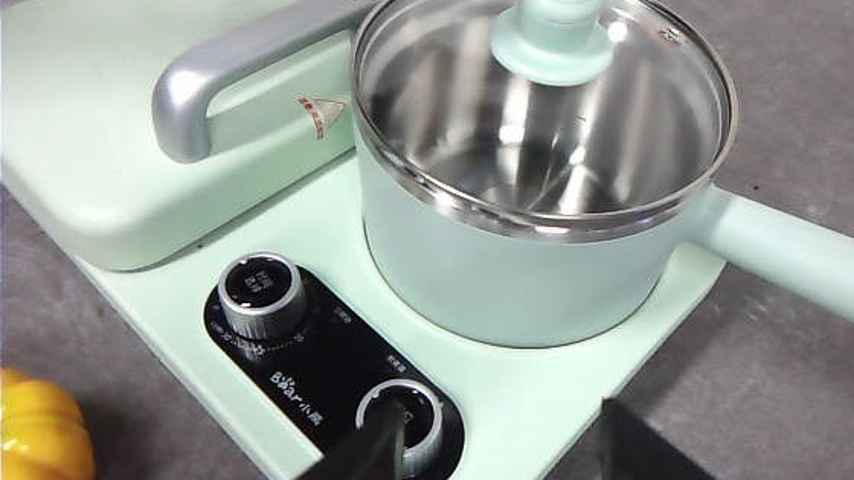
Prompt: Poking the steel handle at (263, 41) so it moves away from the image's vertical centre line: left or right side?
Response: right

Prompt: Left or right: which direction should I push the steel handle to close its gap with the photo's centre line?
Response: right

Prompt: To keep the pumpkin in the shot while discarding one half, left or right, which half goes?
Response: right

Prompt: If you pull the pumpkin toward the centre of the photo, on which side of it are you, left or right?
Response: right

